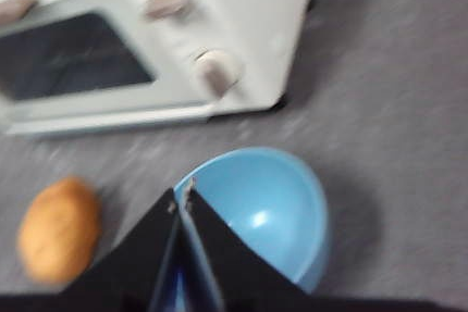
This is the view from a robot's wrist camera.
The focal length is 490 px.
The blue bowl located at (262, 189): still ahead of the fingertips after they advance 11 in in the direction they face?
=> no
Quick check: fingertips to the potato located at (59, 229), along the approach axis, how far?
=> ~0.225 m
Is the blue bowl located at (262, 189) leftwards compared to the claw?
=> no
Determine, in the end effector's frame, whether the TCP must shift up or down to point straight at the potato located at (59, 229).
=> down
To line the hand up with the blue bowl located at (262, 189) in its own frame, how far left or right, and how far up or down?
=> 0.060 m to the right, then 0.112 m down
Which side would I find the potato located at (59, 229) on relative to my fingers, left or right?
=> left
